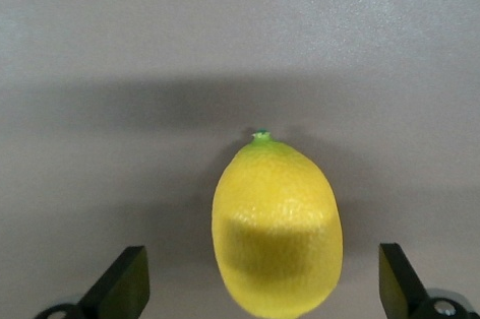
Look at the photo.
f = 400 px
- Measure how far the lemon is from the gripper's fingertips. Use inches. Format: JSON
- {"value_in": 0.5}
